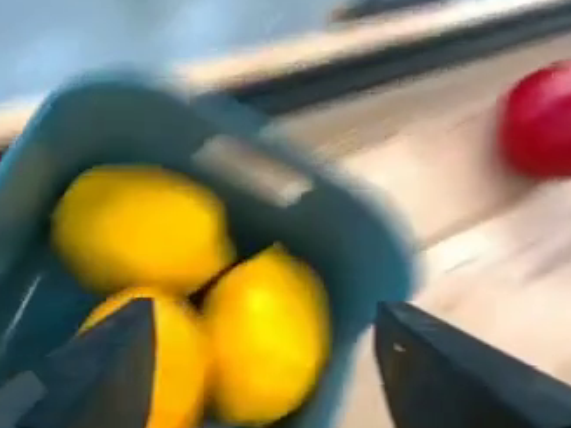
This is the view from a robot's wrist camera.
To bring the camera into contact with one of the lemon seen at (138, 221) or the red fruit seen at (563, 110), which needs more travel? the red fruit
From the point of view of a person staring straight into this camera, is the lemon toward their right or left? right
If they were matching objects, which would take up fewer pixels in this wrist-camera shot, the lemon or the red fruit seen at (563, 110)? the red fruit
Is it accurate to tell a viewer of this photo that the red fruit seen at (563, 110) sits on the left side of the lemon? no
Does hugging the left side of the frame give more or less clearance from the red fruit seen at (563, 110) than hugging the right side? more
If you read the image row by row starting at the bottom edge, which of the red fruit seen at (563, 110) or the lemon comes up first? the lemon
